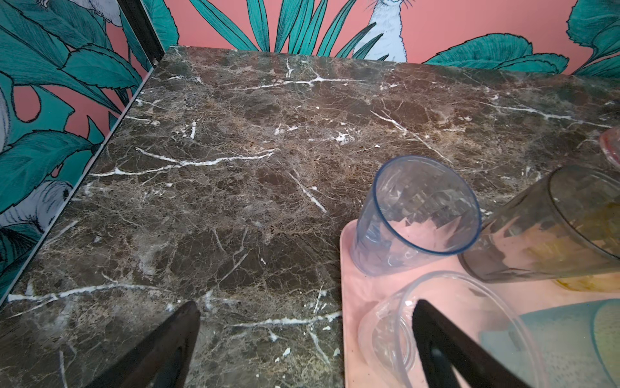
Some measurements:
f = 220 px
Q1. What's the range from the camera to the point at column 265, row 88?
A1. 0.453 metres

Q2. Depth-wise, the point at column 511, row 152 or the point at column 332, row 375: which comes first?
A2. the point at column 332, row 375

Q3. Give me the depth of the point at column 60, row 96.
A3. 0.345 metres

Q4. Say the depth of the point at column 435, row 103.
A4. 0.451 metres

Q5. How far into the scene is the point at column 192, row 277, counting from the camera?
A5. 0.271 metres

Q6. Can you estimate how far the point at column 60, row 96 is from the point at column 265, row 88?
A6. 0.330 metres

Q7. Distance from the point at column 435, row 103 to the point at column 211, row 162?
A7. 0.451 metres

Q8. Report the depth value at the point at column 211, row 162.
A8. 0.356 metres

